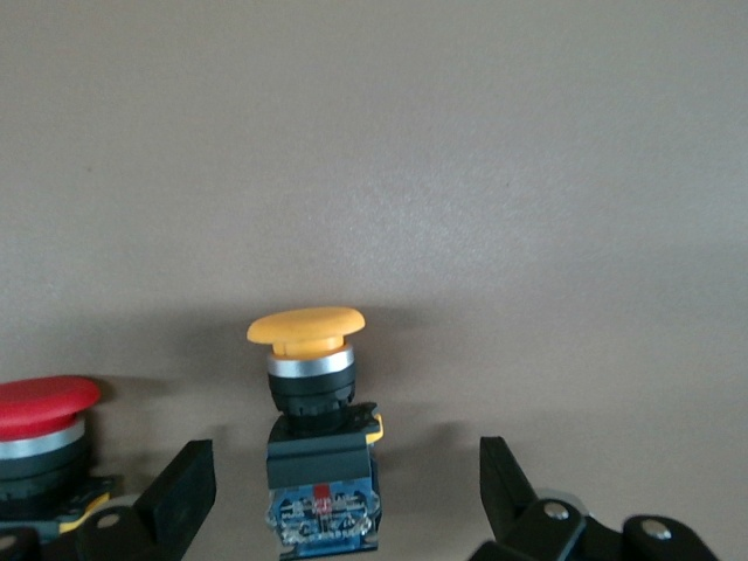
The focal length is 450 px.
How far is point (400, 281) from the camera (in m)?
0.173
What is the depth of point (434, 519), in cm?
17.5
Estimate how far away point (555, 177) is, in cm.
17.4
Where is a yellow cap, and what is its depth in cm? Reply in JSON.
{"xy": [310, 332], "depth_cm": 15.1}
